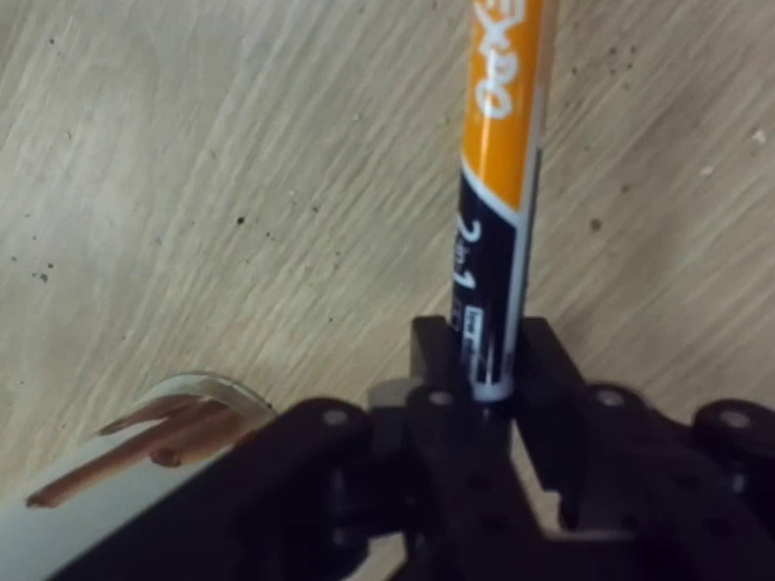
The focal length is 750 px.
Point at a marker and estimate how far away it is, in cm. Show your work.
Pixel: (511, 61)
Edges: (462, 150), (539, 158)
Apparent span = √((539 − 462)² + (158 − 150)²) = 77 px
Physical span ≈ 1.4 cm
Depth = focal length × physical span / apparent span = 750 × 1.4 / 77 = 13.6 cm
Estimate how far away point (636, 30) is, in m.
0.185
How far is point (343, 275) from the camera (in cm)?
23.3
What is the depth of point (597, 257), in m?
0.204
